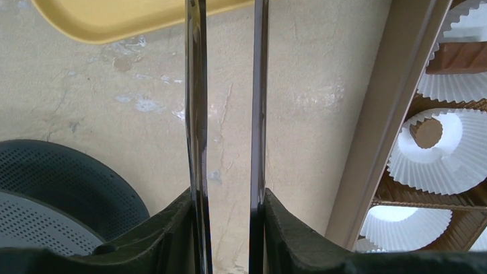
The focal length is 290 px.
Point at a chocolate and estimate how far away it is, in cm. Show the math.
Location: (462, 57)
Edge pixels: (459, 42), (460, 73)
Apparent span = √((460 - 459)² + (73 - 42)²) = 31 px
Physical span ≈ 2.0 cm
Distance = focal length × physical span / apparent span = 290 × 2.0 / 31 = 18.7 cm
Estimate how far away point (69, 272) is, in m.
0.042
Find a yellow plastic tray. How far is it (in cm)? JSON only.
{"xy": [101, 11], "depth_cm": 18.8}
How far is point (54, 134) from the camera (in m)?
0.264
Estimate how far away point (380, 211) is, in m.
0.281
